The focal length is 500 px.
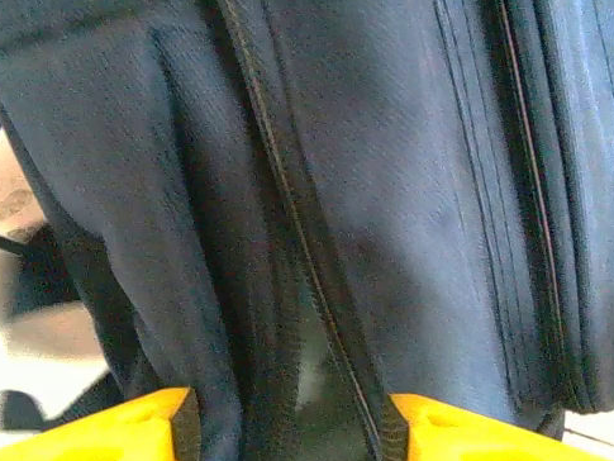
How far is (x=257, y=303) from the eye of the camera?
93 millimetres

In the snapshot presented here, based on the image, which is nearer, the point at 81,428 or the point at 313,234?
the point at 81,428

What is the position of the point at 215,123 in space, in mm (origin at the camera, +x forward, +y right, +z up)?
(85, -16, 18)

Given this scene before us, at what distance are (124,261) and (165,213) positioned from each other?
13 millimetres

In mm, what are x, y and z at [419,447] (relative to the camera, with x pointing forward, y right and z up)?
(75, 17, -32)

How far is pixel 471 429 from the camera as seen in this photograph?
76 mm

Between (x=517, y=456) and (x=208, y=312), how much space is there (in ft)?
0.177

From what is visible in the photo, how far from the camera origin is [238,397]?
96 millimetres

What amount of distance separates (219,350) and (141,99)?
46mm

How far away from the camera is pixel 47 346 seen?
17.5cm

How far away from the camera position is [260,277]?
0.092 meters

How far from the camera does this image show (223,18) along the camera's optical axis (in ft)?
0.265

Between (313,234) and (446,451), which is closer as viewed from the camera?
(446,451)

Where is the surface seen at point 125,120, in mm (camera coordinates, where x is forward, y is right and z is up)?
(81, -30, 18)

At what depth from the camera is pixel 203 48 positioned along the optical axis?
0.082 meters

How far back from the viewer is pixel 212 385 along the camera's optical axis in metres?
0.092

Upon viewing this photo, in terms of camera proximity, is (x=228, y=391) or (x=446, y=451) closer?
(x=446, y=451)

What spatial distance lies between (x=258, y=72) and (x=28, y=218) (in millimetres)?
129

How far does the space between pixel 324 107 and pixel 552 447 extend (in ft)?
0.207

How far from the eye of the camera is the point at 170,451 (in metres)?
0.076
